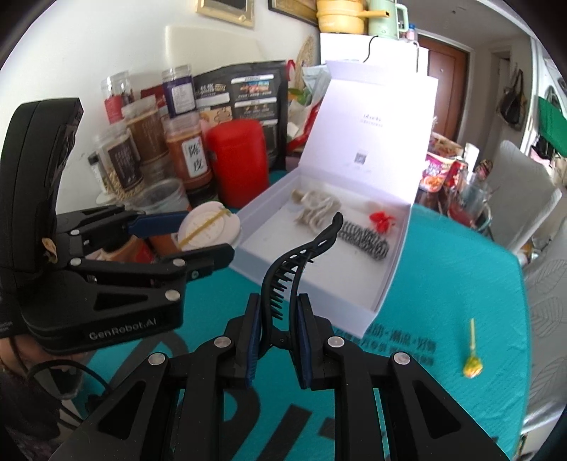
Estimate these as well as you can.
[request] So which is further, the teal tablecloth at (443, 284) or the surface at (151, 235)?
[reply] teal tablecloth at (443, 284)
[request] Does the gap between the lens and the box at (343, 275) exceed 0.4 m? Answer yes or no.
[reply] no
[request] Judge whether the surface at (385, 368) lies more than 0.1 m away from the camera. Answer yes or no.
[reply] no
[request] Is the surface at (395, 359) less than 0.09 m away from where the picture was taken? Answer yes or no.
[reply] yes
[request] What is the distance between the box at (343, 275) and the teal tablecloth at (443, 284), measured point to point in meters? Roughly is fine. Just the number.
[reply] 0.16
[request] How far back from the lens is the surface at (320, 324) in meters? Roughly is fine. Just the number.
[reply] 0.09
